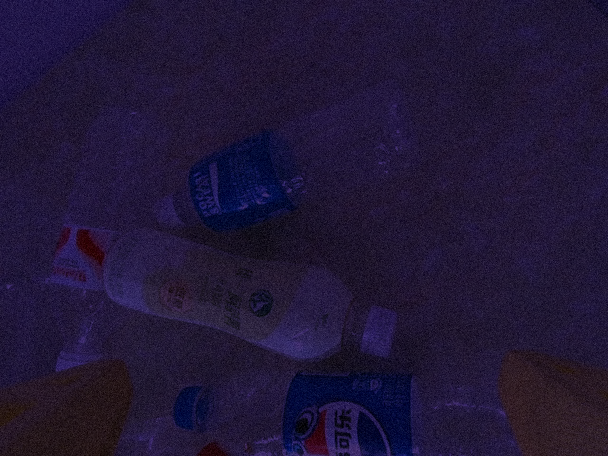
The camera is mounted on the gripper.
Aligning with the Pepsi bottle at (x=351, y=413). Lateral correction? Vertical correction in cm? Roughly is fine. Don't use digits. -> Two centimetres to the right and eleven centimetres down
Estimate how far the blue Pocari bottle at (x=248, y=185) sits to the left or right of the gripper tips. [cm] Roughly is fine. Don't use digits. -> Four centimetres to the left
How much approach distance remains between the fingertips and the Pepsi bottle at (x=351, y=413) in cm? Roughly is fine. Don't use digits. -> Eight centimetres
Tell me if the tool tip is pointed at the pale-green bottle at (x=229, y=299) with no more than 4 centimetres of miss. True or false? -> False
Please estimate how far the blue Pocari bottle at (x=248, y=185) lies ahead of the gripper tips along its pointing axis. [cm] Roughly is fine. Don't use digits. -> Eighteen centimetres
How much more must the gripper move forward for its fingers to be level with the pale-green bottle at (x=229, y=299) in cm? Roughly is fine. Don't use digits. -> Thirteen centimetres
